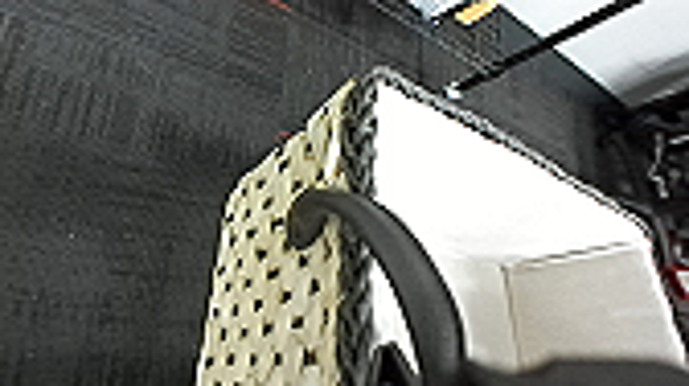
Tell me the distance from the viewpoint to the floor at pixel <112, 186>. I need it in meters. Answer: 0.549 m.
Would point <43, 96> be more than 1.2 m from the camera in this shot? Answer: No.
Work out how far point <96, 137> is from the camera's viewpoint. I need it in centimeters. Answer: 54.9 cm.
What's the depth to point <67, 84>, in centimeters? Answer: 53.7 cm.
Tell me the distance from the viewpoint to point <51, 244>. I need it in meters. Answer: 0.493 m.
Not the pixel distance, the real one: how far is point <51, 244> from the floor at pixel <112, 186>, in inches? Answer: 4.3 in.
